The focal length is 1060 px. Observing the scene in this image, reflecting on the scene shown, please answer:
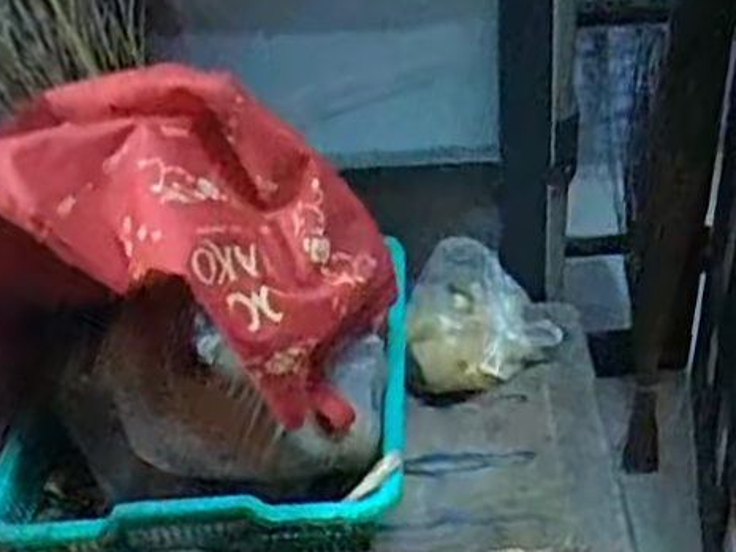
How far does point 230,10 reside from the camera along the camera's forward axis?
0.958 metres

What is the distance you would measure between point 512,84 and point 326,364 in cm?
34.3

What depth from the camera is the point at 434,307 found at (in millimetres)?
1025

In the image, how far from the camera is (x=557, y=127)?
3.385 ft

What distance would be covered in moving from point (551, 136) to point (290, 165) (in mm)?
390

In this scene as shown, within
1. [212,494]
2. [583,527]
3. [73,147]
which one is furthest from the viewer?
[583,527]

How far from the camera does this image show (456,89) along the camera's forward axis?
3.234 feet

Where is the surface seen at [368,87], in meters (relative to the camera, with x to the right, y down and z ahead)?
(0.002, -0.177, 1.005)

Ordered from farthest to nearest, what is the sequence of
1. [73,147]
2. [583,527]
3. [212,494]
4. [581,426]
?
[581,426] → [583,527] → [212,494] → [73,147]

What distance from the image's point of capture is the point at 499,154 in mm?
1039

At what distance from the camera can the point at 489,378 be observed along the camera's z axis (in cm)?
99.1

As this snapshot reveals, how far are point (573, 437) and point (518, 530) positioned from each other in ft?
0.437

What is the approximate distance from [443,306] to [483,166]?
5.76 inches

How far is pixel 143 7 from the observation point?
93.5cm

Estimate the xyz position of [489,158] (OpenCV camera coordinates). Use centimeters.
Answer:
(12.1, -11.6, 104.1)

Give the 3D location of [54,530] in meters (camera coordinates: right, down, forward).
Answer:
(-0.218, 0.179, 0.760)

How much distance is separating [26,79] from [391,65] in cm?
31.2

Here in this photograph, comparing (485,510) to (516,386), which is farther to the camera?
(516,386)

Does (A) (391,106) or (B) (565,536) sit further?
(A) (391,106)

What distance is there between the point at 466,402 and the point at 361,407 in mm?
213

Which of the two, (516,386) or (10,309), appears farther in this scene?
(516,386)

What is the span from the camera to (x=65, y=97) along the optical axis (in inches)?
30.61

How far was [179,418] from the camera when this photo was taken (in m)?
0.761
